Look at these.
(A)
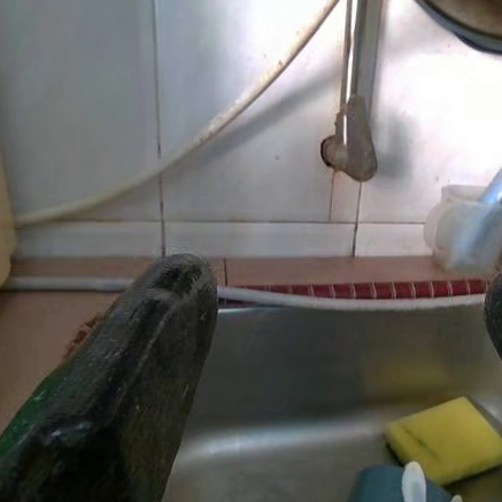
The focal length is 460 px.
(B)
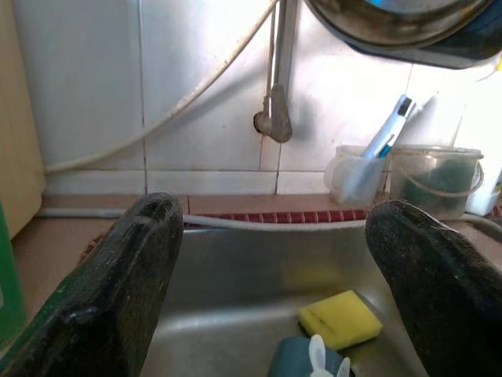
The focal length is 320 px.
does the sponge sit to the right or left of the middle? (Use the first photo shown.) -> Right.
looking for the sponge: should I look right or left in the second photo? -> Right.
